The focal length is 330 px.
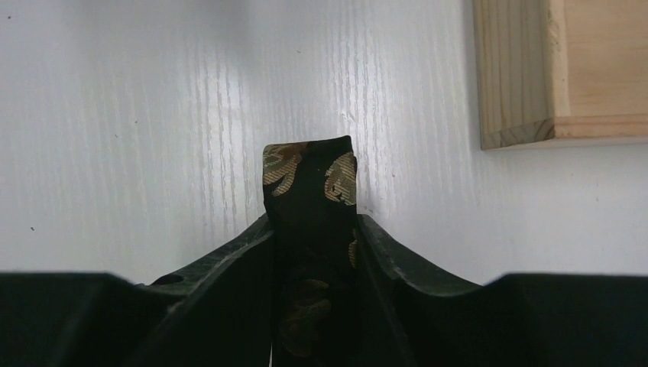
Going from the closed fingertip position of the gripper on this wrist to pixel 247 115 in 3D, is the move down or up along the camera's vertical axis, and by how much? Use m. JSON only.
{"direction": "up", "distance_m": 0.049}

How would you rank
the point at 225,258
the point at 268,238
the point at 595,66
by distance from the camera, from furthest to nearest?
the point at 595,66, the point at 268,238, the point at 225,258

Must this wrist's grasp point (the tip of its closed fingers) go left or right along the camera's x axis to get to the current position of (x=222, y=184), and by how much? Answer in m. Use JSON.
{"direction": "left", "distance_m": 0.043}

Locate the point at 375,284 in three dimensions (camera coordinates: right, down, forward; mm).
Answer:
(15, 28, 89)

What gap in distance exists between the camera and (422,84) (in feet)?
0.496

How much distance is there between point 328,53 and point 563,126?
9.7 centimetres

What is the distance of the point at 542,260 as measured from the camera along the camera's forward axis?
0.151 metres

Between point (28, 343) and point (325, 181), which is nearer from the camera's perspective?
point (28, 343)

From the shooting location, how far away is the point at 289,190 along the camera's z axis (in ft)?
0.382

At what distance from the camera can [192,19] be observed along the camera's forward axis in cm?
15.1

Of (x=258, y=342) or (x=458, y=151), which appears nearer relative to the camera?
(x=258, y=342)

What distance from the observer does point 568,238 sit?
0.151 meters

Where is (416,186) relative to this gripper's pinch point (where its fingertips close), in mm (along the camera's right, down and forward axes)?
(46, -16, 2)

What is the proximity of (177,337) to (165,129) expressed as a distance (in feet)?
0.403

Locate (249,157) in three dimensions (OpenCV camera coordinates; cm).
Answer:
(-3.3, -1.1, 15.1)

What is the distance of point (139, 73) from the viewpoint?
0.151 metres

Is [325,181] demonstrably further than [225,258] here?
Yes

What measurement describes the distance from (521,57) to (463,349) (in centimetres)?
11.3

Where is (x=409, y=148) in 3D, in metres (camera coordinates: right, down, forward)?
(0.041, -0.015, 0.151)

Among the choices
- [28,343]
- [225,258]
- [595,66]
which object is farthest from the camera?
[595,66]

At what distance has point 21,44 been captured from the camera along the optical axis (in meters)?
0.151

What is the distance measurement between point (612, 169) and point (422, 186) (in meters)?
0.089

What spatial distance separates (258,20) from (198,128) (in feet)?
0.188

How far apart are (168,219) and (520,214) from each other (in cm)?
16.3

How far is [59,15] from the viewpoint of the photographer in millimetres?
151

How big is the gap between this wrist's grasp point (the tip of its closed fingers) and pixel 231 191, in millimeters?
41

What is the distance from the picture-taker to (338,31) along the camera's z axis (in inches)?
5.95
